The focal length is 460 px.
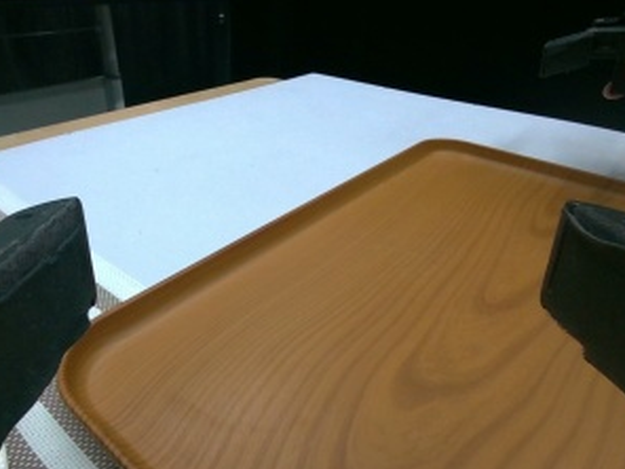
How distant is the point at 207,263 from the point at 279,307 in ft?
0.148

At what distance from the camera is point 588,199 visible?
0.355 m

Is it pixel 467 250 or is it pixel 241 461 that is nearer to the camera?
pixel 241 461

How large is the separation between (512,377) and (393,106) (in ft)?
1.438

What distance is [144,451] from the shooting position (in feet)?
0.503

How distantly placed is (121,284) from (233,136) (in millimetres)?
249

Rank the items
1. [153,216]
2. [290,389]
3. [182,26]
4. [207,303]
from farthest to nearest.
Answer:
1. [182,26]
2. [153,216]
3. [207,303]
4. [290,389]

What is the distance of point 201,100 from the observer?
23.84 inches

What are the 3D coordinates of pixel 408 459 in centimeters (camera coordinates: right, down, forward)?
(3.3, 7.8, 16.1)

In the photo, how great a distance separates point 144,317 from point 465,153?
1.075 ft

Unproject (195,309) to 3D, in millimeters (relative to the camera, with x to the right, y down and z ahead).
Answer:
(-57, 36, 218)

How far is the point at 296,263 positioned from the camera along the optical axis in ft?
0.853

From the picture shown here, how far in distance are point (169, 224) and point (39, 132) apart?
255 mm

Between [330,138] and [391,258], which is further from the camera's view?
[330,138]

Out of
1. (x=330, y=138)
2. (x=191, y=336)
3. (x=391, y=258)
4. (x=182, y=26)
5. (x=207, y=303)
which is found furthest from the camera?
(x=182, y=26)

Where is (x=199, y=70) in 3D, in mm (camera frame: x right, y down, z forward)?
(-452, -653, 1800)

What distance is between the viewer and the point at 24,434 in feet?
0.517

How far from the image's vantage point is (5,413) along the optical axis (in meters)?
0.061

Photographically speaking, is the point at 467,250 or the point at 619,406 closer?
the point at 619,406

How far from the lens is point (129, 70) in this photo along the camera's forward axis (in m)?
1.610

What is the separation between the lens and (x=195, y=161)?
1.281 ft

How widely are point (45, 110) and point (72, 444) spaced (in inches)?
62.53

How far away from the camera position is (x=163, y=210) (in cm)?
31.1
